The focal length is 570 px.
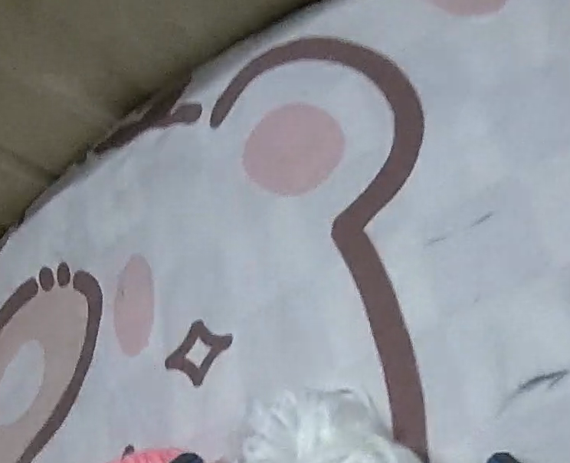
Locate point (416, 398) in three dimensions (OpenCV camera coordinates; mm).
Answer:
(41, 52, 170)

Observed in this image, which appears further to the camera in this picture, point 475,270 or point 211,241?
point 211,241

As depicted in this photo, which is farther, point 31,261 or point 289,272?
point 31,261

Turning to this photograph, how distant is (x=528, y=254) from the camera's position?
167 millimetres

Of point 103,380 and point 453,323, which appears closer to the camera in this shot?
point 453,323

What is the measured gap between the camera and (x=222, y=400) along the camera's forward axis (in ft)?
0.69

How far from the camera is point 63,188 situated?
326 millimetres

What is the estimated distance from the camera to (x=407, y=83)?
215mm

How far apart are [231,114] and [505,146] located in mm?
128

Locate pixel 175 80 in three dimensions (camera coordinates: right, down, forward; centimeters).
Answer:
(-5.9, -8.2, 29.5)

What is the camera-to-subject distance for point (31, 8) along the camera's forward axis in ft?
0.77

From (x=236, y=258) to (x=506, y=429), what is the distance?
12.5cm

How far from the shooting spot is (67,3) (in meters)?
0.24

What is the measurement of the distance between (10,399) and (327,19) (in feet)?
0.88

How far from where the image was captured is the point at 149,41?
0.27m

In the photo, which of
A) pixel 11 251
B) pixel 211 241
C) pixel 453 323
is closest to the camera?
pixel 453 323

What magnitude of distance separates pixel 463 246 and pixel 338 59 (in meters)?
0.10

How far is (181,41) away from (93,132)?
8.2 centimetres

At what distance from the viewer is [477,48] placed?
204 millimetres

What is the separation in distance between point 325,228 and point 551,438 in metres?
0.11

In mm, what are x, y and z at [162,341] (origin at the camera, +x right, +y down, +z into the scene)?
(-53, 46, 238)

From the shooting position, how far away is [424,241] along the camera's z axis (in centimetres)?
18.8

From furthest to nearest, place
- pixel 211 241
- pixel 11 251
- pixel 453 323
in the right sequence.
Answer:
pixel 11 251 → pixel 211 241 → pixel 453 323
